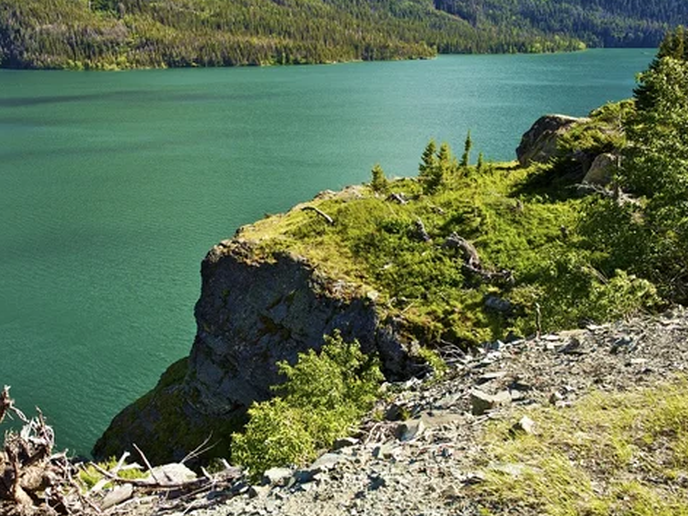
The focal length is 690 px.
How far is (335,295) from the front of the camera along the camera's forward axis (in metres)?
20.6

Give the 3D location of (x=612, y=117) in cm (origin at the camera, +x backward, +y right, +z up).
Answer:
(-3115, 1181, 619)

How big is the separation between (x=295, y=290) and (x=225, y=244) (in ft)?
12.7

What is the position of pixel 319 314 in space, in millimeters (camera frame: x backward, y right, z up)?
(-20774, -728, -1683)

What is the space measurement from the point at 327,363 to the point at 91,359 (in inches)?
880

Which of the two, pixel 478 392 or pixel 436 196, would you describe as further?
pixel 436 196

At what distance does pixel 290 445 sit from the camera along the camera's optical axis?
1055 centimetres

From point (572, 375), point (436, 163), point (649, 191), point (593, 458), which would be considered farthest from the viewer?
point (436, 163)

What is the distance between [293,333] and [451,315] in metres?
5.06

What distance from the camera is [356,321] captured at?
2002 centimetres

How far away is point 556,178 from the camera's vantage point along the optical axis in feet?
86.6

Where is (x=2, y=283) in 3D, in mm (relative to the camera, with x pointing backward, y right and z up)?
(-42915, -21697, -1620)

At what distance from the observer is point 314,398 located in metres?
14.1

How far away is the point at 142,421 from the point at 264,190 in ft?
135

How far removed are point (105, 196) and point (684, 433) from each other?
205 feet

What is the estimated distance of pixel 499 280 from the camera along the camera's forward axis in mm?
19965

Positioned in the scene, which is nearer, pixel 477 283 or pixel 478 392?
pixel 478 392

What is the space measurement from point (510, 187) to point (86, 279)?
94.2 ft

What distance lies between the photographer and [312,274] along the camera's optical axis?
21198 mm

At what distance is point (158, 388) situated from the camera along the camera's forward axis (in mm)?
27493

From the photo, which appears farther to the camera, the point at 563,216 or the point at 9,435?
the point at 563,216

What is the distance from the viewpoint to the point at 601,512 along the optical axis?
681cm

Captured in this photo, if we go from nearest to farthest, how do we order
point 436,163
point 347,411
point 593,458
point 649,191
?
point 593,458 → point 347,411 → point 649,191 → point 436,163
